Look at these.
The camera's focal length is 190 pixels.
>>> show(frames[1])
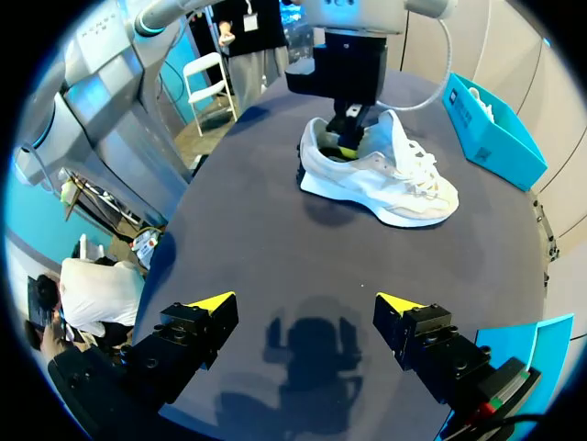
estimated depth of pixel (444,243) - 11 in.
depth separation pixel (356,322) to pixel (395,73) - 14 in.
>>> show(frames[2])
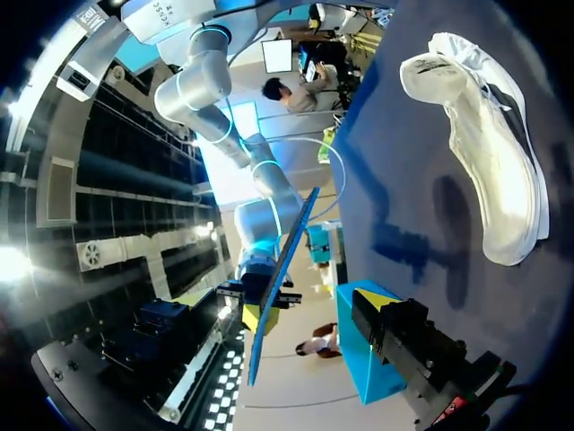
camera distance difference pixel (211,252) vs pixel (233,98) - 159 in.
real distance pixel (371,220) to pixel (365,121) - 13 in.
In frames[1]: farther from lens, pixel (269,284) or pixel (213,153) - Pixel (213,153).
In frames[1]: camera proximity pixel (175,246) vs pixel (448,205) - Pixel (448,205).
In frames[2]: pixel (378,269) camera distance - 23 in.
